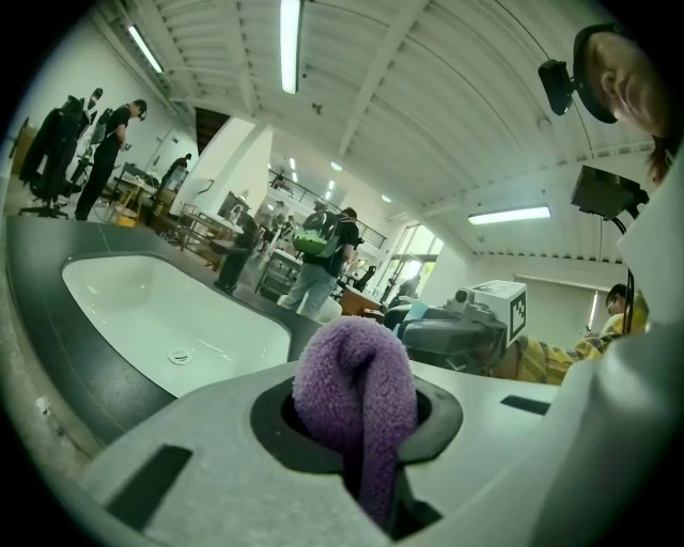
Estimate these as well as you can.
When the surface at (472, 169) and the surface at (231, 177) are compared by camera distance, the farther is the surface at (231, 177).
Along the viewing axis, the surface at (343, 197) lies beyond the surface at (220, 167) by 2.7m.
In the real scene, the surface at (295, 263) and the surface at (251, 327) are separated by 2.1m, point to point.
